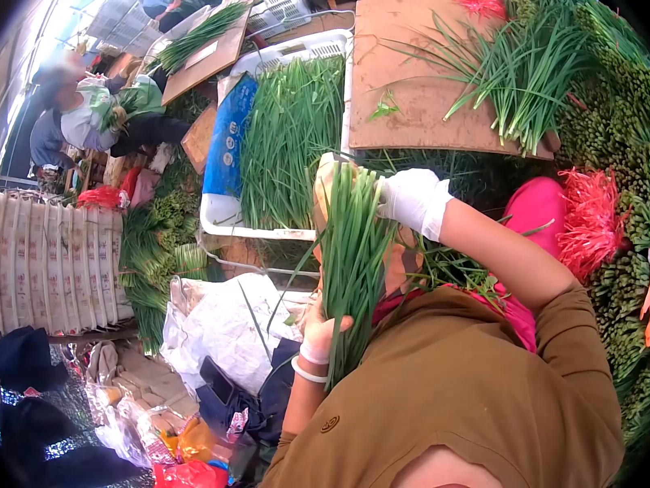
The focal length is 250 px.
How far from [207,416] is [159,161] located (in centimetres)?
134.0

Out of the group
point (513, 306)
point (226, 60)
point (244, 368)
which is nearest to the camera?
point (513, 306)

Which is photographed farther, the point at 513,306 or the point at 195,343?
the point at 195,343

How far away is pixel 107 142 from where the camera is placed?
0.807m

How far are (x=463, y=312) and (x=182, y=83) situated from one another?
1159 millimetres

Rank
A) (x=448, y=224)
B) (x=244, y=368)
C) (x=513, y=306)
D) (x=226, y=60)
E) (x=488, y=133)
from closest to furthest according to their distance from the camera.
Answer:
(x=448, y=224), (x=513, y=306), (x=488, y=133), (x=244, y=368), (x=226, y=60)

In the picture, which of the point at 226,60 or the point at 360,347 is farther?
the point at 226,60

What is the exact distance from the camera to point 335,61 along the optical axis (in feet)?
2.240

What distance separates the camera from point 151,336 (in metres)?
1.008

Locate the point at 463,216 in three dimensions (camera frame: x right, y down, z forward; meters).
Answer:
(0.167, -0.033, 0.267)

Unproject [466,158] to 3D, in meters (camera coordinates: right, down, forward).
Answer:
(0.439, -0.267, 0.656)

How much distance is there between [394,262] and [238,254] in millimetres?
816

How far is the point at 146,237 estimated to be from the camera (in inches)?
41.74

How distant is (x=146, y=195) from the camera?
115.6 centimetres

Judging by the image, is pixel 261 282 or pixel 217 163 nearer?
pixel 261 282

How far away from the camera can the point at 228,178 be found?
78.8cm

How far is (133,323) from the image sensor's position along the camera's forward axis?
1110 mm

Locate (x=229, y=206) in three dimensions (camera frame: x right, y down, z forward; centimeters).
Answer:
(-32.0, -12.7, 79.0)

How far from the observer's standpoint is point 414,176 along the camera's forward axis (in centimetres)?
31.0

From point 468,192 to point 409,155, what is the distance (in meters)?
0.206

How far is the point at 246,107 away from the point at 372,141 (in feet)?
1.961

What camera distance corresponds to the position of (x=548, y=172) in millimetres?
424

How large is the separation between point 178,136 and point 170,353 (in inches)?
39.48
